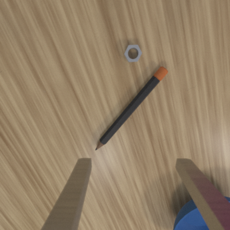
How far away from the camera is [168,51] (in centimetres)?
15.1

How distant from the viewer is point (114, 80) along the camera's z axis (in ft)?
0.527

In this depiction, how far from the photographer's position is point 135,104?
16.0 cm

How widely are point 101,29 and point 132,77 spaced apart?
0.193ft

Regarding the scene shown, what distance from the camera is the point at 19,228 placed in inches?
9.40

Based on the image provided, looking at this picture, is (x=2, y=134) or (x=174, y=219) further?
(x=174, y=219)

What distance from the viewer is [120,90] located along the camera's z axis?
16.4cm

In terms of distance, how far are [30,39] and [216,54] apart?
0.202 m

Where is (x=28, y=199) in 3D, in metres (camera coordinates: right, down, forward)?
(-0.136, 0.133, 0.218)

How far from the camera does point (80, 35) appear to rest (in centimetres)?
14.7

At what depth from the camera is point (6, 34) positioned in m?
0.146

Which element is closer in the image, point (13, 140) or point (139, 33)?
point (139, 33)

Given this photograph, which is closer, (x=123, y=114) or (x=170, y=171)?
(x=123, y=114)

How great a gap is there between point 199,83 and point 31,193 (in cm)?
28.2

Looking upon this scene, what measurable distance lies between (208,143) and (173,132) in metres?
0.053

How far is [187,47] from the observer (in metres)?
0.150

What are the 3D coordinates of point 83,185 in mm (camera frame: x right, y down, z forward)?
(-14, 31, 60)
